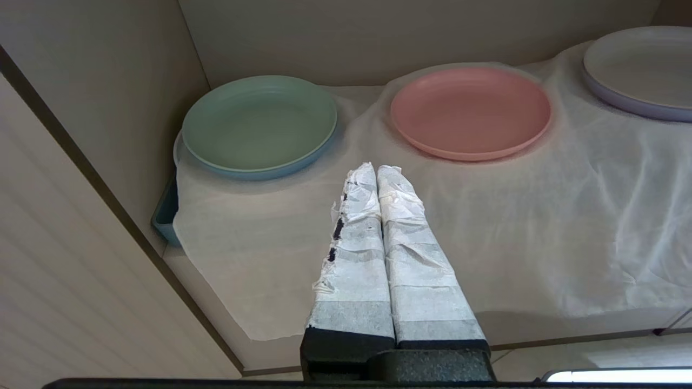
Operator: What distance is the surface at (185, 342) from the camera at?
A) 11.7 centimeters
B) 52.2 centimeters
C) 24.7 centimeters
D) 110.3 centimeters
Robot: B
Operator: How far does the surface at (252, 160) lie from the point of view of this shot?
A) 22.2 centimeters
B) 42.3 centimeters
Robot: B
Operator: distance from camera to the surface at (623, 301)?
A) 48.9 centimeters
B) 9.6 centimeters
C) 16.5 centimeters
D) 28.4 centimeters
Robot: A
Operator: Can you measure the surface at (476, 277) to the surface at (623, 301)?
A) 23.0 centimeters
B) 41.2 centimeters
C) 73.8 centimeters
Robot: A
